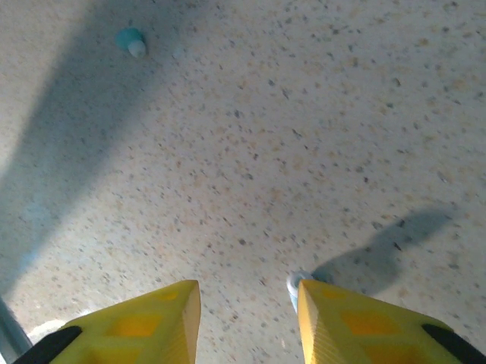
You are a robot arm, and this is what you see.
- Along its longest axis, how long is the tiny pale blue earbud at pixel (x=129, y=39)?
- Roughly 0.024 m
- Checking: how far is the tiny pale blue earbud at pixel (x=129, y=39) from my camera right now?
- Roughly 0.215 m
- Is the tiny pale blue earbud at pixel (x=129, y=39) small enough across to fit a 0.03 m opening?
- Yes
